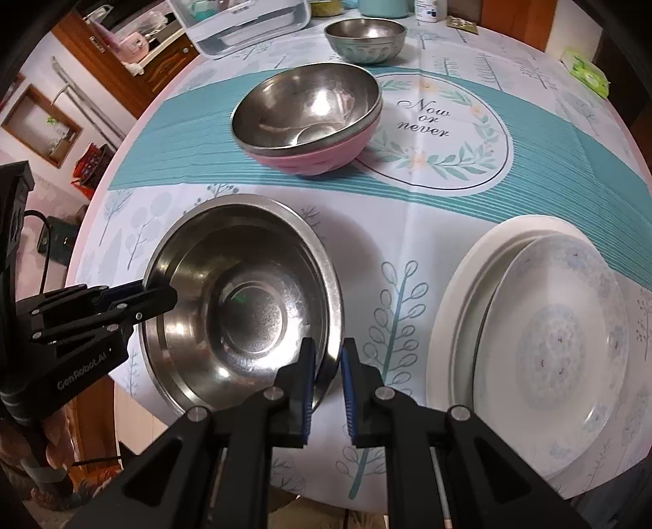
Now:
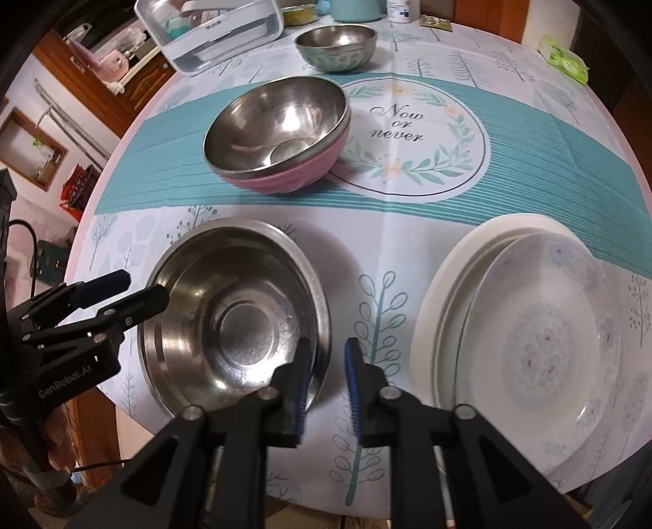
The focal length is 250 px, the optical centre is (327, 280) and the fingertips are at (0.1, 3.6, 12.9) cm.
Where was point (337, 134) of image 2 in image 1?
[368, 121]
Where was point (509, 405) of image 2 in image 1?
[520, 404]
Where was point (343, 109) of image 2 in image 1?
[375, 98]
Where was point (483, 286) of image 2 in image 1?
[504, 282]
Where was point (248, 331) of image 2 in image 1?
[255, 316]
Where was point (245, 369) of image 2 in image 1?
[251, 355]
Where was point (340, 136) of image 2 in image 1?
[371, 123]
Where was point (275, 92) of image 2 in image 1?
[306, 76]
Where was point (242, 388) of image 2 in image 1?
[247, 375]
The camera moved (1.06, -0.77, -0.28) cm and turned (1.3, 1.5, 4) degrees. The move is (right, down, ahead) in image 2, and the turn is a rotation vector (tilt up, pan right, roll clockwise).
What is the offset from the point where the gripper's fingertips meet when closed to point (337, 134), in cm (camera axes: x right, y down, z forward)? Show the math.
Match in image 1: (368, 121)
Lens distortion: too large to triangulate
Depth by eye ~ 14.8 cm
Right of the camera ~ 0.7 cm
Down from the camera ~ -9.9 cm
From the fingertips = (right, down, depth) - fingertips = (0.7, -9.9, 14.8) - (0.1, 3.6, 12.9) = (0.6, -13.5, 1.9) cm
Would the fingertips close on that exact spot? no
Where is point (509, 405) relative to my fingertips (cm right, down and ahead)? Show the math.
Match in image 1: (520, 404)
Lens distortion: too large to triangulate
Depth by eye ~ 12.9 cm
Right of the camera ~ 13.4 cm
Down from the camera ~ 9.1 cm
From the fingertips = (right, down, depth) - fingertips = (13.4, 9.1, 12.9) - (0.1, 3.6, 12.9) = (13.3, 5.5, 0.0) cm
Would the fingertips close on that exact spot? no
